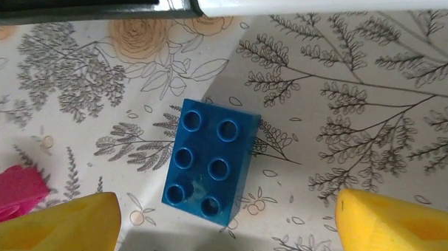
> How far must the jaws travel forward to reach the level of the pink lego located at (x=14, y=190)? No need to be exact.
About 0.05 meters.
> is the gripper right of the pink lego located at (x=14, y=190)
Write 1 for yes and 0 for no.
1
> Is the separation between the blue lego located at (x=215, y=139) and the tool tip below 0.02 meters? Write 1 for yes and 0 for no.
0
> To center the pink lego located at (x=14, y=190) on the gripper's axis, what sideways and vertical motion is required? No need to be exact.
Left by 0.11 meters, then down by 0.04 meters.
